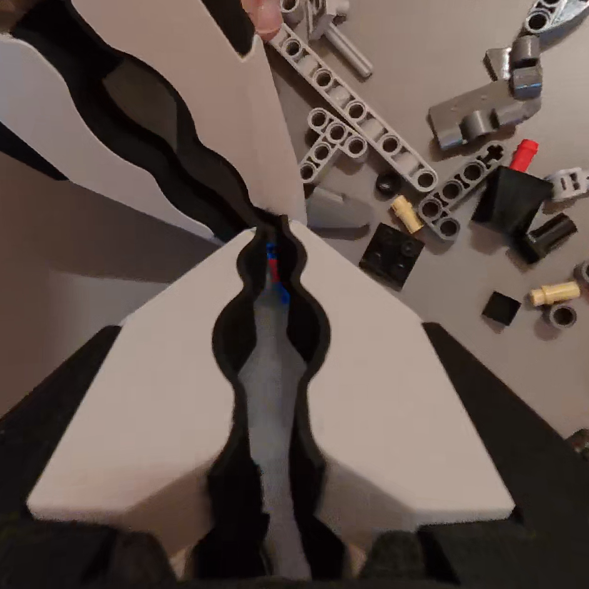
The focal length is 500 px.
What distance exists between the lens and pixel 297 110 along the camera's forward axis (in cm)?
17.4

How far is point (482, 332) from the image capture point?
159 mm

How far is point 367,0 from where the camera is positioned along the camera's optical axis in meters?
0.168

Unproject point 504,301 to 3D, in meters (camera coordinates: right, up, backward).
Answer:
(0.061, -0.002, -0.152)

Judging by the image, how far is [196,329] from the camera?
92mm

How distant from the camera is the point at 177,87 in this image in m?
0.118

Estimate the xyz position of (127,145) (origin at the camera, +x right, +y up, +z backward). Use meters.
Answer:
(-0.046, 0.041, -0.135)

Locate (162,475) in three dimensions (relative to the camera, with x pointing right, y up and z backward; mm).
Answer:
(-18, -24, -68)

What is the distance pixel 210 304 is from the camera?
0.098 meters

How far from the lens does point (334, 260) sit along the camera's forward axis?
0.113m

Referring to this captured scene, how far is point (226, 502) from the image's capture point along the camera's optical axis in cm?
7.5

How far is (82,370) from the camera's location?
3.25 inches
